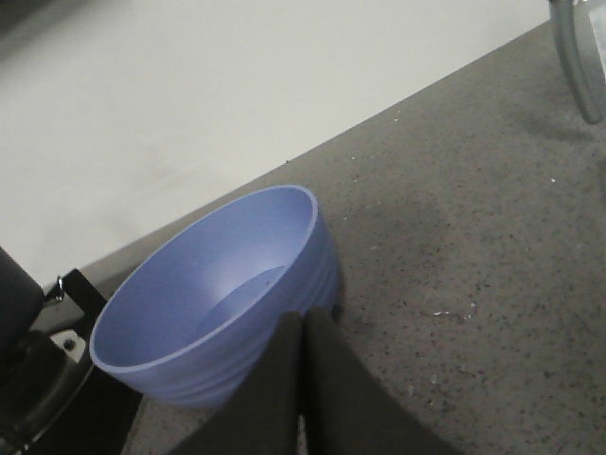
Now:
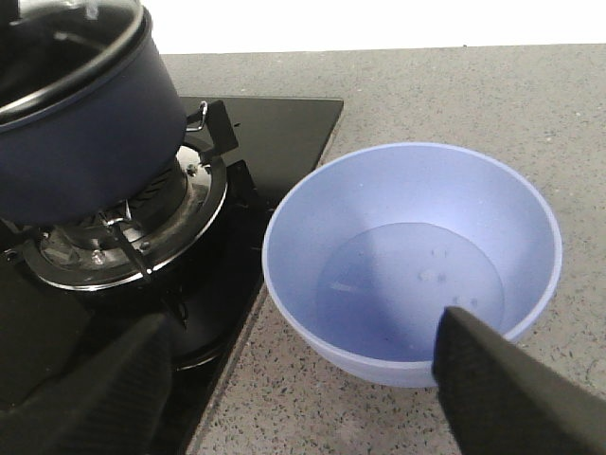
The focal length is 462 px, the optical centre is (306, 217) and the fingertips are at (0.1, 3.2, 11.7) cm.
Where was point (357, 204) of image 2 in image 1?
[200, 282]
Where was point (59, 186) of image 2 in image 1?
out of view
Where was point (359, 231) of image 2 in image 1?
[214, 304]
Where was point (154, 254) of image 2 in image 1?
[32, 427]
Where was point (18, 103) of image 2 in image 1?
out of view
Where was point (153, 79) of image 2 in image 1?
out of view
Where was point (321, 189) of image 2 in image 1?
[155, 279]
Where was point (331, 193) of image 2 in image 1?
[170, 280]
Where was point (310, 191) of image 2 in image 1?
[143, 285]
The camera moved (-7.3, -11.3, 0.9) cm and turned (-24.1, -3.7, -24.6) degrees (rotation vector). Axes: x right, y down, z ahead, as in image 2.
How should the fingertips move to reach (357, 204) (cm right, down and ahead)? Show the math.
Match in image 1: (200, 282)
Lens distortion: small
With the camera's turn undone = (200, 282) rotated by (24.1, 3.7, 24.6) degrees = (251, 44)
Parallax in y = 44 - 204 = -160 px
Pixels from centre = 44 - 217 = -173 px
Depth = (focal length * move down - pixels from centre * move ahead) / parallax = (462 * (-11.3) - (-173) * 0.9) / (-160) = (-5220.6 - (-155.7)) / (-160) = -5064.9 / (-160) = 31.7 cm
Right of the camera = (x - centre x) * depth / focal length = (357 - 306) * 31.7 / 462 = 3.5 cm
Down from the camera = (y - centre y) * depth / focal length = (204 - 217) * 31.7 / 462 = -0.9 cm
From the fingertips = (right, down, depth) - fingertips = (3.5, -0.9, 31.7) - (0.1, 3.2, 11.7) = (3.4, -4.1, 20.0) cm
Would the fingertips close on that exact spot? no
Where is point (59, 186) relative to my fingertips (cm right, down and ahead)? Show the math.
Match in image 1: out of view, so can't triangulate
Depth: about 28.7 cm
Right of the camera = (x - centre x) * depth / focal length = (59 - 306) * 28.7 / 462 = -15.3 cm
Down from the camera = (y - centre y) * depth / focal length = (186 - 217) * 28.7 / 462 = -1.9 cm
From the fingertips = (right, down, depth) - fingertips = (-15.3, -1.9, 28.7) - (0.1, 3.2, 11.7) = (-15.4, -5.1, 17.0) cm
Would the fingertips close on that exact spot? no
